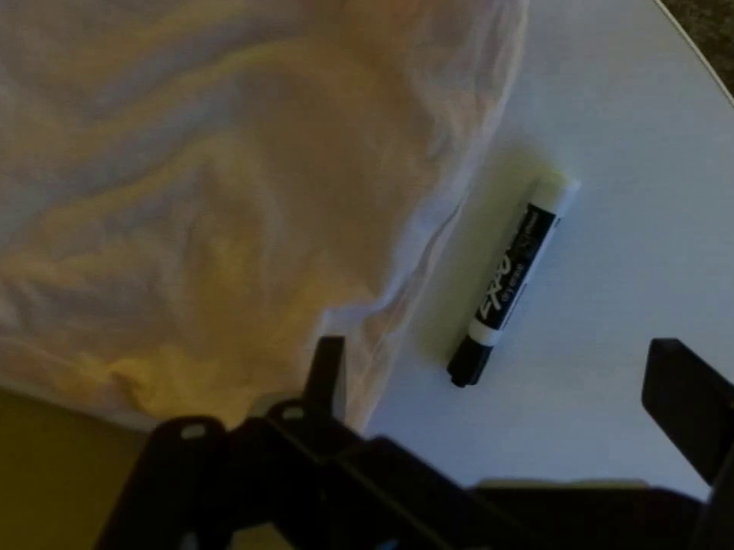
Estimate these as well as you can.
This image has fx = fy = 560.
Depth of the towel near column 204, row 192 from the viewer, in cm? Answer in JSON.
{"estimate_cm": 27.5}
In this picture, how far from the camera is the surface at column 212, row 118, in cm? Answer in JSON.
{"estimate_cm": 26.6}
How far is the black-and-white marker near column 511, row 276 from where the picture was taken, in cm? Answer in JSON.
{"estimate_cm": 27.5}
